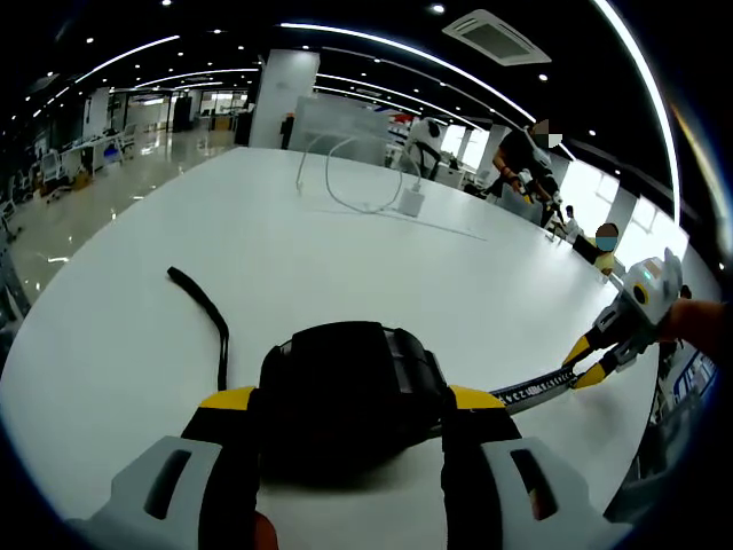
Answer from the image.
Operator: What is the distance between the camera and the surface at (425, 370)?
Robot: The depth is 8.5 cm.
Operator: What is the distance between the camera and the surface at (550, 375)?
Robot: The depth is 18.8 cm.
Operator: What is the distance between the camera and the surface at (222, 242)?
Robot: The depth is 26.2 cm.
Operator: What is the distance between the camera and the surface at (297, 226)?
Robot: The depth is 33.8 cm.
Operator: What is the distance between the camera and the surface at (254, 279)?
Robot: The depth is 22.7 cm.
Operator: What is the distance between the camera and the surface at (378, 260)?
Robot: The depth is 31.4 cm.
